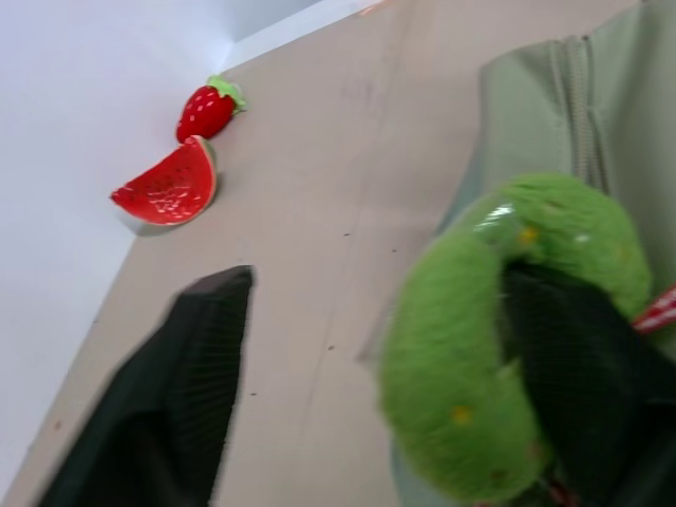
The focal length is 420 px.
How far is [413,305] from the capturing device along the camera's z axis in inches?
3.23

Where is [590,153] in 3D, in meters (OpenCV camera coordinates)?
(0.078, -0.031, 0.127)

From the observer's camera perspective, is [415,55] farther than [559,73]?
Yes

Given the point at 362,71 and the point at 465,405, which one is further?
the point at 362,71

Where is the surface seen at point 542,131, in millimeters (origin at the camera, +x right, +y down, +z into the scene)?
(69, -41, 140)

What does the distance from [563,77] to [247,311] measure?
13.4cm

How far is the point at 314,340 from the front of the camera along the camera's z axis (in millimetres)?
333

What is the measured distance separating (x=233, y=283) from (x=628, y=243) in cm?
8.9

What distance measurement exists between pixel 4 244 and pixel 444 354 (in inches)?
22.92

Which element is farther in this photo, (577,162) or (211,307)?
(577,162)

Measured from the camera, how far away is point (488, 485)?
0.250ft

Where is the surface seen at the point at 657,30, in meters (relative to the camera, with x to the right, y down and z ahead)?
(0.104, -0.073, 0.134)

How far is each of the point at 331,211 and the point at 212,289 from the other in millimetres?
324

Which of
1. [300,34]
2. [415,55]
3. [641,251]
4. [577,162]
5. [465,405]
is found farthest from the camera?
[300,34]

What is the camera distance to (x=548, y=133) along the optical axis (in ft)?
0.454

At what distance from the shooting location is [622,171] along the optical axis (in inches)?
4.65

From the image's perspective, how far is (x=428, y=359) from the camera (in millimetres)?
77

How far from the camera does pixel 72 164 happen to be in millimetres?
549

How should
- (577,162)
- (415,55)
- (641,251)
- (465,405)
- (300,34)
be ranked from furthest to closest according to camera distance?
(300,34), (415,55), (577,162), (641,251), (465,405)

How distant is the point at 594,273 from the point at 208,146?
0.489 metres

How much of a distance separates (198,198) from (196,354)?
49.3 centimetres

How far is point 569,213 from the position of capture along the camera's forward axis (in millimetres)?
92

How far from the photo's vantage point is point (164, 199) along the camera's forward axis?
53.5 centimetres
